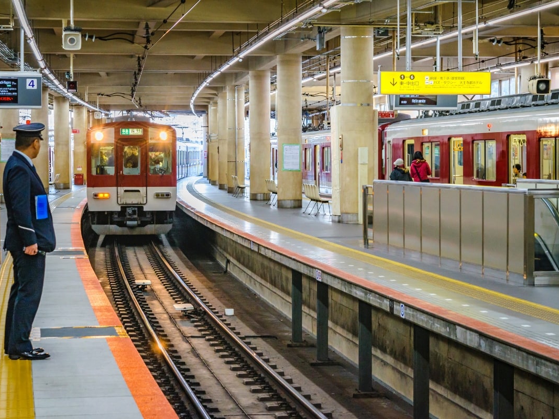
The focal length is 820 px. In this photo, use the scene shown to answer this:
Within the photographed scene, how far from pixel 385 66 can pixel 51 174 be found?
3640cm

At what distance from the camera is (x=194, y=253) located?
26.6 metres

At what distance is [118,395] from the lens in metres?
5.97

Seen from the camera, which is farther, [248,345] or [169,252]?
[169,252]

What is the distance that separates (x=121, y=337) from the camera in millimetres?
7987

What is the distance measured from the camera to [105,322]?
28.9 ft

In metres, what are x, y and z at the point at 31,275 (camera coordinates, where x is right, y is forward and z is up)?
(-2.00, 6.63, -0.53)

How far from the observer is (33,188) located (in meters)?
6.61

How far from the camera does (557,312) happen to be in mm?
8518

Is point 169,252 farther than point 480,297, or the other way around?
point 169,252

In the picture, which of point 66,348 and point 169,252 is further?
point 169,252

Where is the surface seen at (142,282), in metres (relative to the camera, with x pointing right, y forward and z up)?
(-3.08, 18.54, -1.65)

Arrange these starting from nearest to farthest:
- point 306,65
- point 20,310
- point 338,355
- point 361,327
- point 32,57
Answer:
1. point 20,310
2. point 361,327
3. point 338,355
4. point 32,57
5. point 306,65

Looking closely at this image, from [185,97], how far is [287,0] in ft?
97.6

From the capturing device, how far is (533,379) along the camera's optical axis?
7090 mm

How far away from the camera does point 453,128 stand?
21379 millimetres

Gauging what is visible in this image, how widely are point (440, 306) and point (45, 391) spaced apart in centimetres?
454

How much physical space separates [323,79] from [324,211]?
56.3 ft

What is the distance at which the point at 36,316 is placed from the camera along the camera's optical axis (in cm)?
906

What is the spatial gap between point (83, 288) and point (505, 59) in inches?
997

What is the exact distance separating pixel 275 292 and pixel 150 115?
50.8 m

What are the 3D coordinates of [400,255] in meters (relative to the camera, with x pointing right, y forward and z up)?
(2.05, 14.01, -0.79)

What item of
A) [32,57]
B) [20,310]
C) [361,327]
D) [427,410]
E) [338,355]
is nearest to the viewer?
[20,310]
